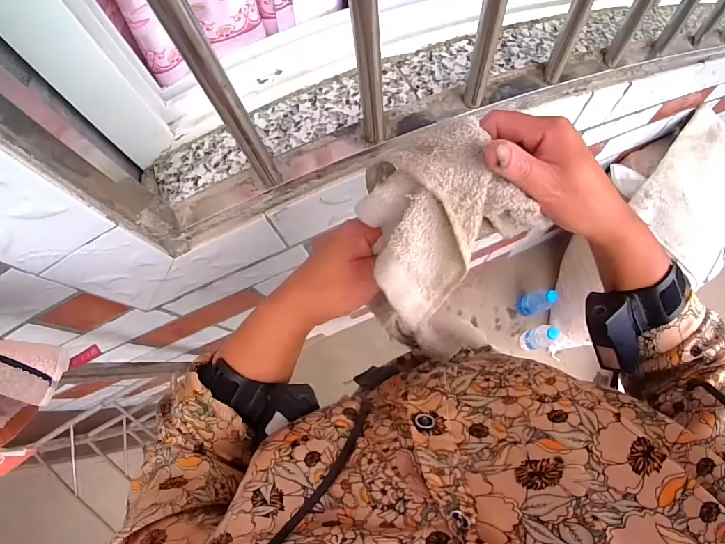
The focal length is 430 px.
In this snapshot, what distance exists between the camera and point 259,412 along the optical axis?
315mm

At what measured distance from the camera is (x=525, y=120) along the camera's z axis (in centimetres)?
24.5

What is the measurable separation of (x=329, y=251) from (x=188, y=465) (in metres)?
0.198

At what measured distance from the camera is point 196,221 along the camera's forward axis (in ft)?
1.278

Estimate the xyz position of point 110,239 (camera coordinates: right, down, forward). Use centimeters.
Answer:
(-20.9, -2.8, 31.1)

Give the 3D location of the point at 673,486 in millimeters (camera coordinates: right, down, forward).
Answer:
(155, 102, 148)

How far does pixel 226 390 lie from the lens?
0.994ft

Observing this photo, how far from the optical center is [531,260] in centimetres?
135.8

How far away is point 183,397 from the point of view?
1.023ft

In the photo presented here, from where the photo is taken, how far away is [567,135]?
232 millimetres

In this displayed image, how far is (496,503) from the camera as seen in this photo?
17.8cm

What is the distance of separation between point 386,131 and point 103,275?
30.9cm

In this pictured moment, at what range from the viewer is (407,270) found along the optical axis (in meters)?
0.266

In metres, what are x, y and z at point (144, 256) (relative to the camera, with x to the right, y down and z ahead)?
(-0.206, -0.015, 0.368)
